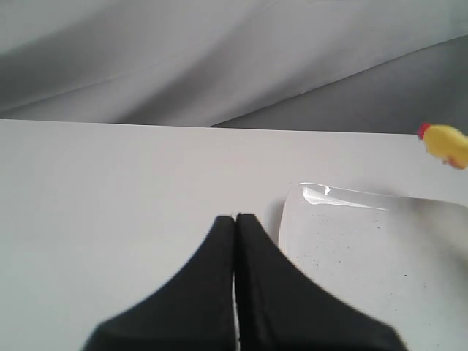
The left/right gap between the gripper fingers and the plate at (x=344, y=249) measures 0.11 m to the right.
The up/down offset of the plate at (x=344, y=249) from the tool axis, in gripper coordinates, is 0.15 m down.
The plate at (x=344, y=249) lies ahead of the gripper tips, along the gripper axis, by 0.21 m.
